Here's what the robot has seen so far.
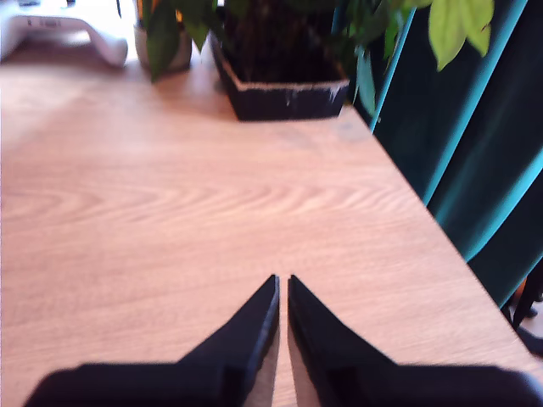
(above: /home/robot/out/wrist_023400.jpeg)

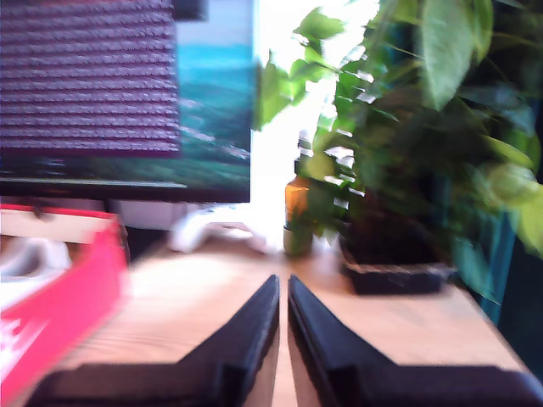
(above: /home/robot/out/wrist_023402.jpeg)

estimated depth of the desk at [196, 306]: 459 mm
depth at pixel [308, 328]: 93 mm
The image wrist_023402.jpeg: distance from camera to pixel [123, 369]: 56 mm
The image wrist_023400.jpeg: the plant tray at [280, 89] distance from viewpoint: 374 mm
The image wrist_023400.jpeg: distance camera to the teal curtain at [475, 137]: 572 mm
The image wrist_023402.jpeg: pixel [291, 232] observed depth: 561 mm
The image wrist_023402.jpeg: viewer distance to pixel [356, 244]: 522 mm
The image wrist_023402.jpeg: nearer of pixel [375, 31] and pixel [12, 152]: pixel [375, 31]
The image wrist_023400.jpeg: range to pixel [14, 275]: 241 mm
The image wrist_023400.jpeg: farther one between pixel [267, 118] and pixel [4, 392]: pixel [267, 118]
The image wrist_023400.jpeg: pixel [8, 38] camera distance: 419 mm
